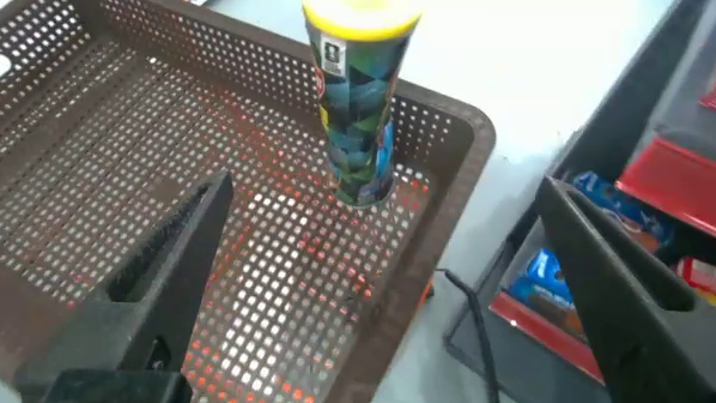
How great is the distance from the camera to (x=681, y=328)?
0.241ft

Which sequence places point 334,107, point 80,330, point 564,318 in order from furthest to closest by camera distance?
point 564,318 > point 334,107 > point 80,330

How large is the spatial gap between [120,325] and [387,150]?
287mm

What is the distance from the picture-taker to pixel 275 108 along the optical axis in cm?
44.9

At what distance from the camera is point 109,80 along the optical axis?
1.594ft

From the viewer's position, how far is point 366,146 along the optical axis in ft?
0.977

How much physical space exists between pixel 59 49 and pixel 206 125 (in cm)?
22.0

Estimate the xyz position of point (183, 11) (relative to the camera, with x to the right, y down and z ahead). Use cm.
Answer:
(-18.2, -19.9, 41.5)

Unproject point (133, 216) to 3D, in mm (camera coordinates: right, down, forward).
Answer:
(-231, 15, 404)

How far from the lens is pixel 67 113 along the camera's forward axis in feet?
1.524

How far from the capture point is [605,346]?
9.1 cm

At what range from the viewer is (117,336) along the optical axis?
0.070m

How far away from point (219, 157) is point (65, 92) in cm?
22.5

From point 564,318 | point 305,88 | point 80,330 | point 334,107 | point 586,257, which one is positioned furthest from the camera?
point 564,318

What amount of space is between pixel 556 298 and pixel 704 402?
512mm

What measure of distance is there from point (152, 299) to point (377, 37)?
0.175m

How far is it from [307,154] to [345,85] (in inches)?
7.59

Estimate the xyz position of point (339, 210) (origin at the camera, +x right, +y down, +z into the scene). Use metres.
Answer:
(-0.018, 0.008, 0.395)

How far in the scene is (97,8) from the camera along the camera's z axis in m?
0.474

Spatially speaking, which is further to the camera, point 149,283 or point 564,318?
point 564,318

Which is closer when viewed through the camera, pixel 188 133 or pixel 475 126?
pixel 475 126

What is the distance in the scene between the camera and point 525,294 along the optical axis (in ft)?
1.837

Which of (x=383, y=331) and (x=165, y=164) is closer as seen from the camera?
(x=383, y=331)
